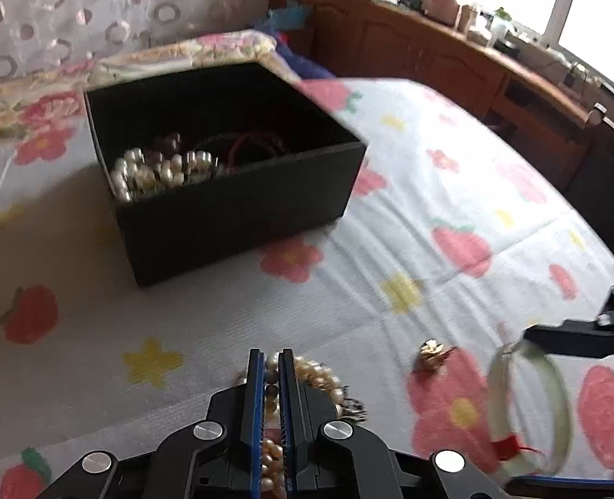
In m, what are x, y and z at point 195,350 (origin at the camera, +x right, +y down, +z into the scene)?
(-0.049, 0.044, 0.147)

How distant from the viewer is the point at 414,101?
393 millimetres

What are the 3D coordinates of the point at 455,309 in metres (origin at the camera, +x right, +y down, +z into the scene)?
(0.087, 0.033, 0.193)

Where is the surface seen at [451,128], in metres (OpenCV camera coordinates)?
(0.165, -0.137, 0.365)

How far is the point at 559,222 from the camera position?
29.5 centimetres

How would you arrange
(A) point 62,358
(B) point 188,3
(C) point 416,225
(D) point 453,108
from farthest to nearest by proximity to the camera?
(B) point 188,3 → (D) point 453,108 → (C) point 416,225 → (A) point 62,358

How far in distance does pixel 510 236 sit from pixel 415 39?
4.521 feet

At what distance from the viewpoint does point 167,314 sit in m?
0.156

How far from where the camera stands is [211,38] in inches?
45.35

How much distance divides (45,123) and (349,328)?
0.926 m

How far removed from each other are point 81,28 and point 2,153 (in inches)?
69.85

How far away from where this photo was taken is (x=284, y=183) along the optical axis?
165 mm

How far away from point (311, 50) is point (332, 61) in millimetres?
170

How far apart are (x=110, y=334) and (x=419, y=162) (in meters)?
0.265

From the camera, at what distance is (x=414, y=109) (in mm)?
374

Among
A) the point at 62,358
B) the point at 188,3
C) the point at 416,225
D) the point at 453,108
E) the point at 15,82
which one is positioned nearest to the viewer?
the point at 62,358

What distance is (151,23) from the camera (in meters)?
1.544

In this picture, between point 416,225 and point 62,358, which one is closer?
point 62,358

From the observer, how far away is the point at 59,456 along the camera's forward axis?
0.328ft

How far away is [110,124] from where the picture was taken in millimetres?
199

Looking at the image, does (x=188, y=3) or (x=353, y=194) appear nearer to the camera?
(x=353, y=194)

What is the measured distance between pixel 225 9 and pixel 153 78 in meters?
2.008
